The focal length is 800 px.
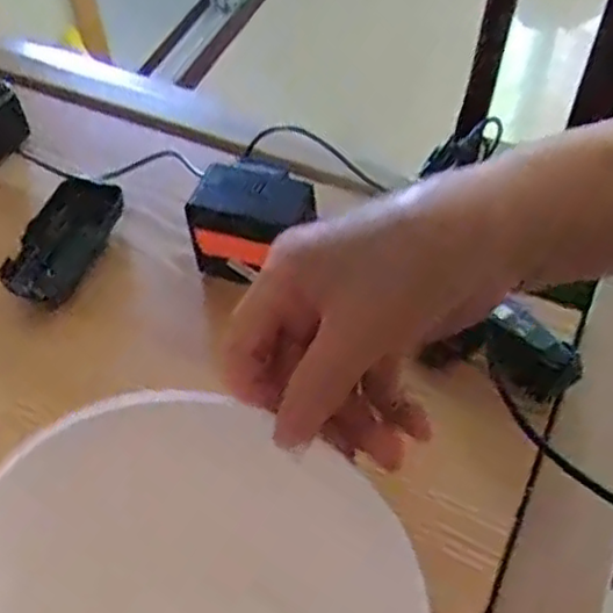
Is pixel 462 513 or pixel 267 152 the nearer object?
pixel 462 513

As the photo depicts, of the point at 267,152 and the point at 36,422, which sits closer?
the point at 36,422

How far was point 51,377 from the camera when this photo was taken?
53.1 centimetres

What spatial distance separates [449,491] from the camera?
0.475 metres

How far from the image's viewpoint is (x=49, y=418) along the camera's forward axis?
0.514 meters

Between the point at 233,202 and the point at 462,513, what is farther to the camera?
the point at 233,202

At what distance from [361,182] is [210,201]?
14.3 centimetres

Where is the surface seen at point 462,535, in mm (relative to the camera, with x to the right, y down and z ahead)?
(90, 133, 463)

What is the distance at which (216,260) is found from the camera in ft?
1.838

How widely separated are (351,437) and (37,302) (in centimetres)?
31.6

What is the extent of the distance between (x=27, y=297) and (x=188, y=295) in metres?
0.113

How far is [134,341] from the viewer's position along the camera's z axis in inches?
21.14

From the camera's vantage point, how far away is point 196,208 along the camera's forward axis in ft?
1.712

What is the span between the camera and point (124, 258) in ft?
1.909

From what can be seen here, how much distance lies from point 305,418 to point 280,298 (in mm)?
48

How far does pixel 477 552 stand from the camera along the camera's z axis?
461mm

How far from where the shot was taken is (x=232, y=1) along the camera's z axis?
2.263 meters

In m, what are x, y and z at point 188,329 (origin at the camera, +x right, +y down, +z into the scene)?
(-0.079, 0.015, 0.536)

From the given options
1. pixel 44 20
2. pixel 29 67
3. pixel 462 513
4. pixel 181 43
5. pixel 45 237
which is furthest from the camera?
pixel 181 43

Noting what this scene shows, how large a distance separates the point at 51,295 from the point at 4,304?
0.113ft

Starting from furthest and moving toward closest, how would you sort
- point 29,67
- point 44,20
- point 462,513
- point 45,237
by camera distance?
point 44,20 → point 29,67 → point 45,237 → point 462,513

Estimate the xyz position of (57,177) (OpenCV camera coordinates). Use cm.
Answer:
(-19.5, -10.1, 62.7)

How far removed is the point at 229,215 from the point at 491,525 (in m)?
0.248
